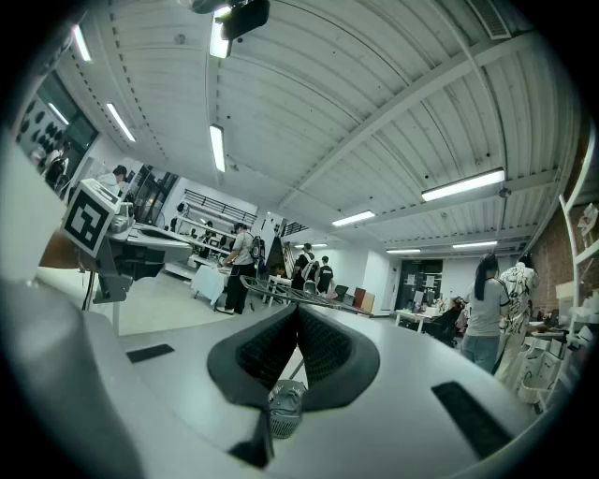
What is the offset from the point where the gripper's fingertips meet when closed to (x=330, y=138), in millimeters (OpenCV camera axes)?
(460, -1433, 1650)

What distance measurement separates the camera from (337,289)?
13.980 feet

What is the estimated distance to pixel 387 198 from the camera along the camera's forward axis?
2602mm

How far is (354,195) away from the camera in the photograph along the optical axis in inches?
113.13

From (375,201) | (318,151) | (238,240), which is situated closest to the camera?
(318,151)

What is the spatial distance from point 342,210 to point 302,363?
11.331 feet

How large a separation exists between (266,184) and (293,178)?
90.0cm

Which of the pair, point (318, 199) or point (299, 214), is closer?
point (318, 199)

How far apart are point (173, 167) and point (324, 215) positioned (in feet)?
16.68

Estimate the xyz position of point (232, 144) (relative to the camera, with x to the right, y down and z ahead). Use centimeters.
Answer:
(-125.1, -172.8, 225.7)

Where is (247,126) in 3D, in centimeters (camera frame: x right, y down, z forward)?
(-80.3, -171.0, 181.8)

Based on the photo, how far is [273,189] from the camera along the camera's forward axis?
359.3 cm

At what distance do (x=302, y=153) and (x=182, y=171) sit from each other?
3980mm

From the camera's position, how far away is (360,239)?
5.14 meters

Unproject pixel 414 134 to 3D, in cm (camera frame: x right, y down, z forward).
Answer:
(141.0, -124.7, 121.5)

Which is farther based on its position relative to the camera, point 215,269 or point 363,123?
point 215,269

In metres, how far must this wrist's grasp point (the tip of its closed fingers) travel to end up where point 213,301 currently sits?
2.61

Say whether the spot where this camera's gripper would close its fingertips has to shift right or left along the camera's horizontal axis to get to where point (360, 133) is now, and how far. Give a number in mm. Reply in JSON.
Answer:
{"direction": "right", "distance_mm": 720}

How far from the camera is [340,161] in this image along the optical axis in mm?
2113

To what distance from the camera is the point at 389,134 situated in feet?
4.50

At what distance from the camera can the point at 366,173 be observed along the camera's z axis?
7.144ft

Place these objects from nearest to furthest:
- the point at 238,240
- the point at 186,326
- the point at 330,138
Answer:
1. the point at 186,326
2. the point at 330,138
3. the point at 238,240

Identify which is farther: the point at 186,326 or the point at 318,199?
the point at 318,199

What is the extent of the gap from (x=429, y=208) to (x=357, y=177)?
61.25 inches

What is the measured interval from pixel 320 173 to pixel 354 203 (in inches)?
53.91

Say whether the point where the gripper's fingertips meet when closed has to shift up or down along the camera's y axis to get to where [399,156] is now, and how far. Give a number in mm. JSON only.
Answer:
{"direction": "up", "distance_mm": 1191}

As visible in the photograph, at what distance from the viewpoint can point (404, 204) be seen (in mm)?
2551
